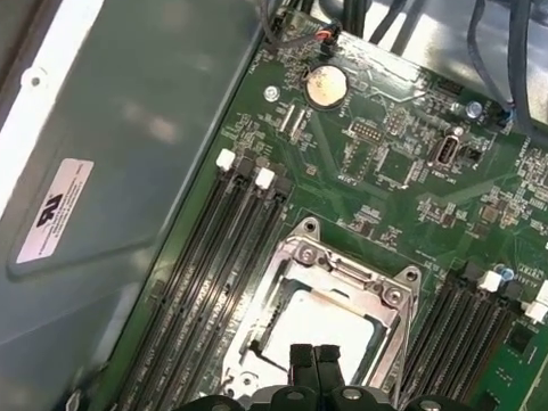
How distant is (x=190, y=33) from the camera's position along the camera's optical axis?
0.151 metres

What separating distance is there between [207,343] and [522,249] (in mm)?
162

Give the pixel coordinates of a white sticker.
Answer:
[55, 211]

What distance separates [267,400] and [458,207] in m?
0.147

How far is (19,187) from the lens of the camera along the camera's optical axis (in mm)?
86

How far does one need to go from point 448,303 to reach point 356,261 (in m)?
0.049

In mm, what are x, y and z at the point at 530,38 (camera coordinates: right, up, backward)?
(135, 88, -229)

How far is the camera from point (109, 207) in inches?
6.13

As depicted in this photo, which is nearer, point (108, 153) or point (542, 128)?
point (108, 153)

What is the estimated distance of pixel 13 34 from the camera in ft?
0.265

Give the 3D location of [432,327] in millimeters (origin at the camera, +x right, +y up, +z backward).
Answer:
(77, -59, -219)

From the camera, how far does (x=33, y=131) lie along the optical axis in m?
0.083

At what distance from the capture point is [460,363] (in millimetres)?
219

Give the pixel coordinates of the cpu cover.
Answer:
(365, 281)

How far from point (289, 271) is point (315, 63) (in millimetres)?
105

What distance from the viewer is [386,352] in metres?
0.221

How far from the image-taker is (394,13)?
23.5 centimetres

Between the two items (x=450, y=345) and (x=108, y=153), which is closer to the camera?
(x=108, y=153)

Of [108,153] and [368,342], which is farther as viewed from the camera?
[368,342]
